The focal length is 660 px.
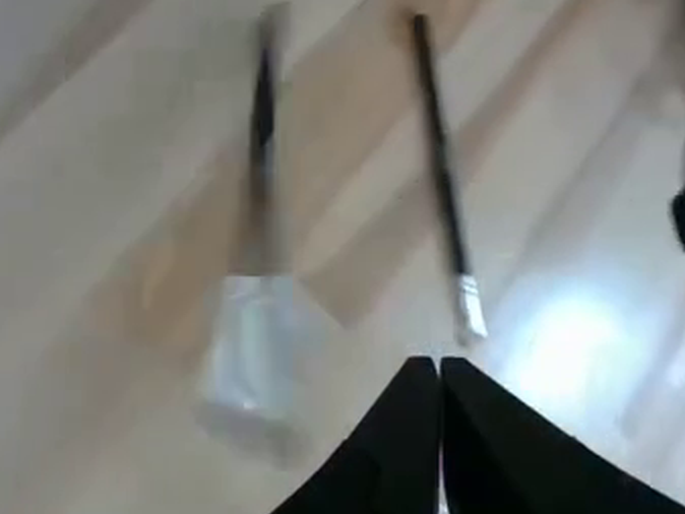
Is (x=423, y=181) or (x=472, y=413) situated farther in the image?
(x=423, y=181)

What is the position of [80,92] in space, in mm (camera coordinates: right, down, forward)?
(-71, -44, 184)

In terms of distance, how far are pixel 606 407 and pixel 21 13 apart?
33.5 centimetres

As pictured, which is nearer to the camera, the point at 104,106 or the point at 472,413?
the point at 472,413

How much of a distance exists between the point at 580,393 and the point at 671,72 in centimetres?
19.0

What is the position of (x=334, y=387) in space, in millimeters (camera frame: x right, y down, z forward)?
(-3, 49, 247)

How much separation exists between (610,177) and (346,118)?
0.174 metres

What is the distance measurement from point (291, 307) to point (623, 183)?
213mm

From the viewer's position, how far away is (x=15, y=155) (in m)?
0.177

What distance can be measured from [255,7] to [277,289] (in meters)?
0.091

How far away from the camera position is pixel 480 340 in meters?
0.292

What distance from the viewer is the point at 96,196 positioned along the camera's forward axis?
0.190 meters

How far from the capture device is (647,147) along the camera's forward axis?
35.8cm

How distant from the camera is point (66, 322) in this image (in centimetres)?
18.8

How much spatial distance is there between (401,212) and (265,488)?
114 millimetres

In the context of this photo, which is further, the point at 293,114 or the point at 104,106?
the point at 293,114

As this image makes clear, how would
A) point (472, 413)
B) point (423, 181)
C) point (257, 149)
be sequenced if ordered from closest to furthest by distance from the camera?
point (472, 413) < point (257, 149) < point (423, 181)

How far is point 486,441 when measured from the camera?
2.97 inches

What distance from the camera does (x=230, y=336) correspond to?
0.219 meters

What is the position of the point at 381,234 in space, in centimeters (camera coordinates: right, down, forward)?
(1.5, -0.8, 25.2)

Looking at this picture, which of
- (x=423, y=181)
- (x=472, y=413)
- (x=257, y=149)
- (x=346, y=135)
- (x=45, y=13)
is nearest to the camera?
(x=472, y=413)

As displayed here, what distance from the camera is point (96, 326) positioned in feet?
0.634

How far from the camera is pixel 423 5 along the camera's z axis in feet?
0.826
